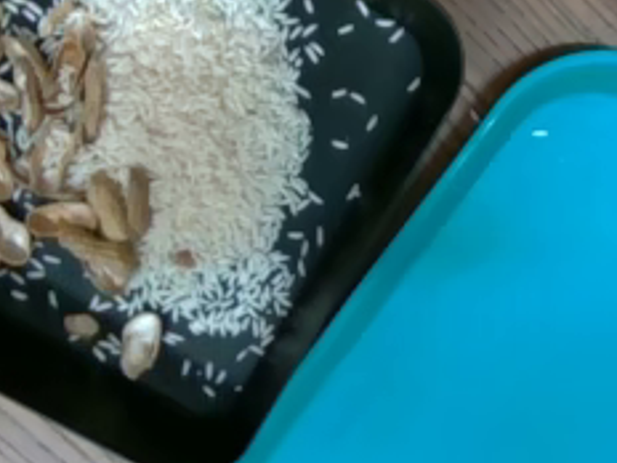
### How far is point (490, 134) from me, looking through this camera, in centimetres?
I'd estimate 30.5 centimetres.

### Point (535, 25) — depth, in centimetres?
Roughly 30.8 centimetres.

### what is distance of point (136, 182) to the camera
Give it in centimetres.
That's 32.1 centimetres.

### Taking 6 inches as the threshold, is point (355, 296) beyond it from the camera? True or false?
true

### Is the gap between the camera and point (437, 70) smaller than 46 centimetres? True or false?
true

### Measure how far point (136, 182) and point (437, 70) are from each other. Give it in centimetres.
Somewhere around 11.5 centimetres.

